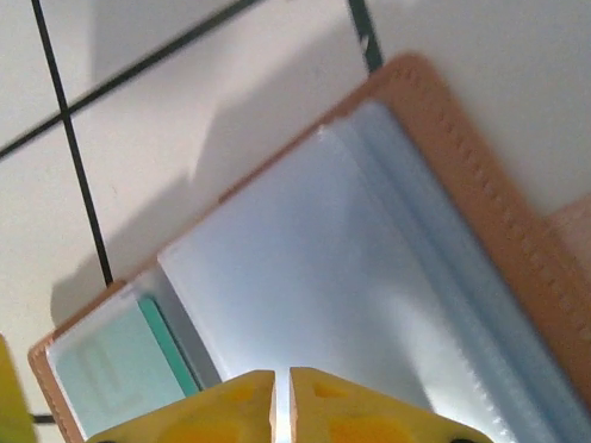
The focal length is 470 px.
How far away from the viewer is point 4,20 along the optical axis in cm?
15.8

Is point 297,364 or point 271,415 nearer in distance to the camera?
point 271,415

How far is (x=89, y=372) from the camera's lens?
0.468 ft

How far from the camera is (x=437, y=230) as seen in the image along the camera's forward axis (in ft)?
0.32

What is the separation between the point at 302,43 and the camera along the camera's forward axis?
10.7 centimetres

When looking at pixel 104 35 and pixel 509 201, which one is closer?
pixel 509 201

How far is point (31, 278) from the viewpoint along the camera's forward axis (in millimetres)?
167

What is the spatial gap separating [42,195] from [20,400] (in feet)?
0.23

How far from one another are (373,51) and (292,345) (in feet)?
0.22

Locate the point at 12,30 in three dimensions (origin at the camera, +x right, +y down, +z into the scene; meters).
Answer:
(-0.098, -0.066, 0.156)

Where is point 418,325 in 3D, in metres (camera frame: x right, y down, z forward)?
(0.024, 0.021, 0.095)

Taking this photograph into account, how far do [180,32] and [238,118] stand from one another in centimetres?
3.0

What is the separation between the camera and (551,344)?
0.09m

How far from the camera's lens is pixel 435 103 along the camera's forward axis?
0.09 m

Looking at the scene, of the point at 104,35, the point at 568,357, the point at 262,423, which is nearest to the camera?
the point at 262,423

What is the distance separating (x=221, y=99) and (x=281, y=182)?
0.03m

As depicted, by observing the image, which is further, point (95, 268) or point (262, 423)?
point (95, 268)

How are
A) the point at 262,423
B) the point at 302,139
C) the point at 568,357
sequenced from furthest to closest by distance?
the point at 302,139 → the point at 568,357 → the point at 262,423

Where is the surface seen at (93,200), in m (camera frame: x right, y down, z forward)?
(-0.064, -0.007, 0.146)

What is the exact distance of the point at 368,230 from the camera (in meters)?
0.10

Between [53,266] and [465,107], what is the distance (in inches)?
5.54

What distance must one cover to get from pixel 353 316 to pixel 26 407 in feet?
0.30

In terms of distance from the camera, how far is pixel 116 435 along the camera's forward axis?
0.212 feet
